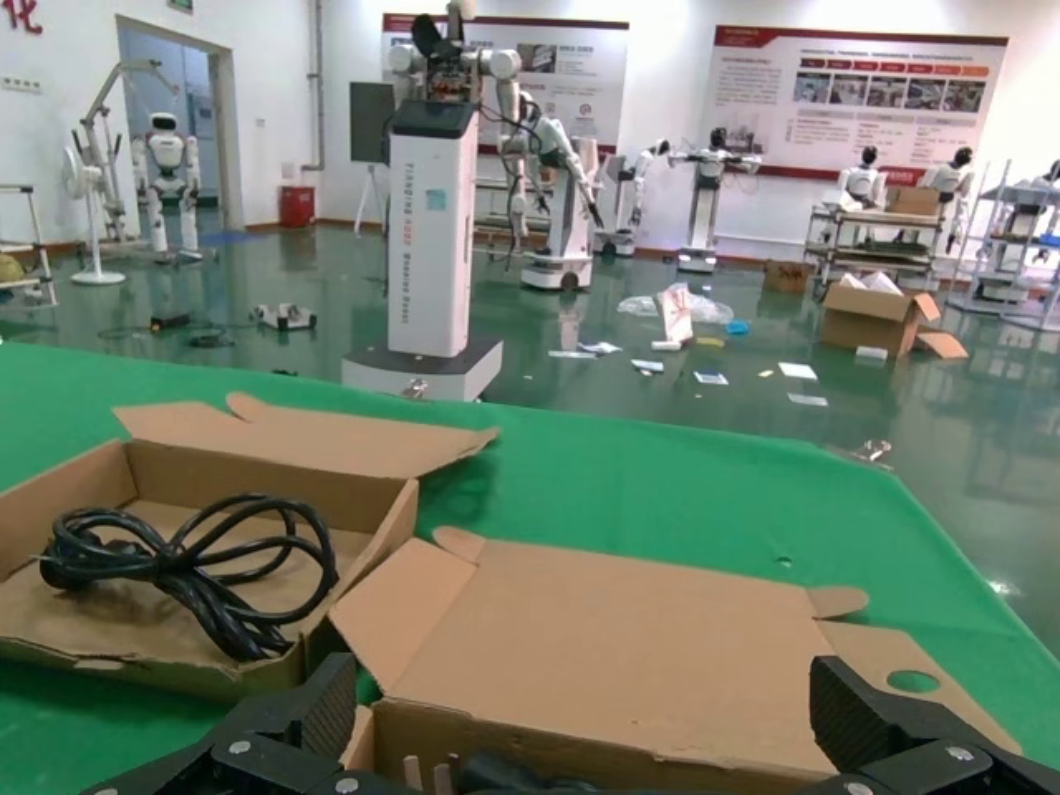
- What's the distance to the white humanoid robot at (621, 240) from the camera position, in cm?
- 673.9cm.
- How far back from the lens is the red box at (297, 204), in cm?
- 690.1cm.
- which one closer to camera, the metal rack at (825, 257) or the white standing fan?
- The white standing fan.
